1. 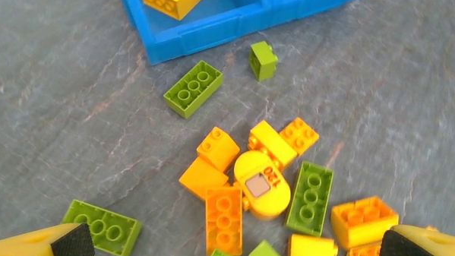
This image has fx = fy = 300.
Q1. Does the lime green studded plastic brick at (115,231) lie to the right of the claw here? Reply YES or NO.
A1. NO

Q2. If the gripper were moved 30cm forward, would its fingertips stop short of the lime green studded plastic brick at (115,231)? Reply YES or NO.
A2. NO

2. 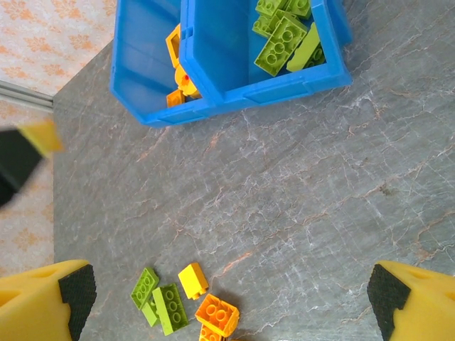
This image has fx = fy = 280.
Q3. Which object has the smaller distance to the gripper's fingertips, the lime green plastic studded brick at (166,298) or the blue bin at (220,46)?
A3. the blue bin

